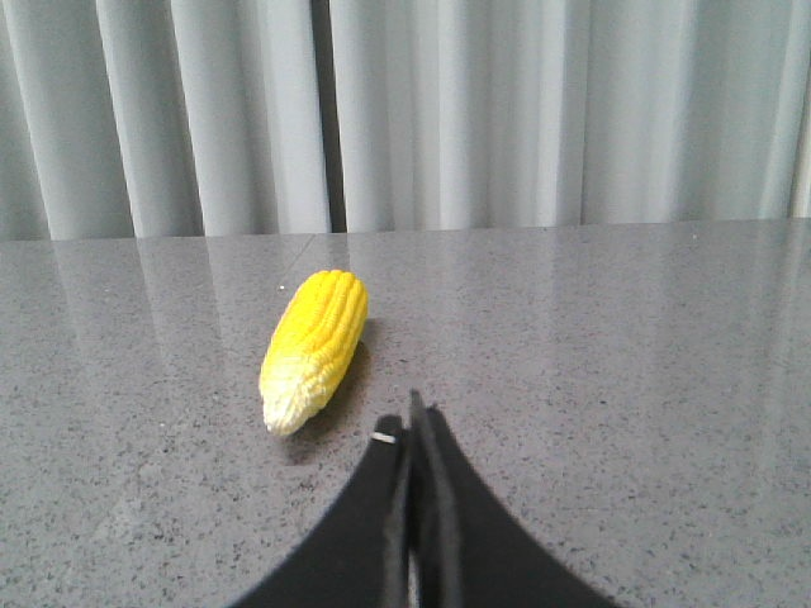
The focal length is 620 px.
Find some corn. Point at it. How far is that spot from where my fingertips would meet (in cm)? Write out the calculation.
Where the fingertips would meet: pixel (417, 460), depth ≈ 11.7 cm
Corn: pixel (317, 335), depth ≈ 34.4 cm
Forward = object depth - fingertip depth = 34.4 - 11.7 = 22.7 cm
Right of the fingertips ≈ -4.9 cm
Down from the fingertips ≈ -0.7 cm
Straight-line distance = √(forward² + right² + down²) = √(22.7² + (-4.9)² + (-0.7)²) = 23.2 cm
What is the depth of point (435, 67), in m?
0.69
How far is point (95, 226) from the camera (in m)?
0.78
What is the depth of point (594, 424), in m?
0.32
